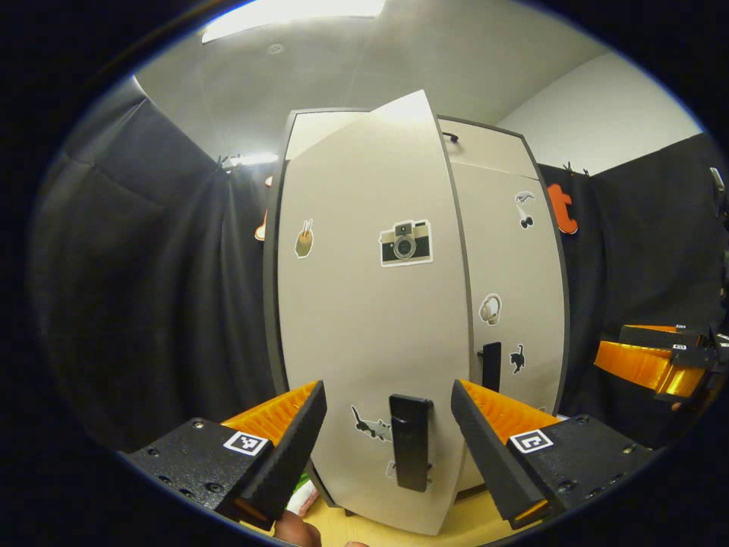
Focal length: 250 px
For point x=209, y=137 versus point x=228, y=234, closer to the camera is point x=228, y=234.
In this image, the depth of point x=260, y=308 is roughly 30 inches.
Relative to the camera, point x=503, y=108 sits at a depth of 58 inches.
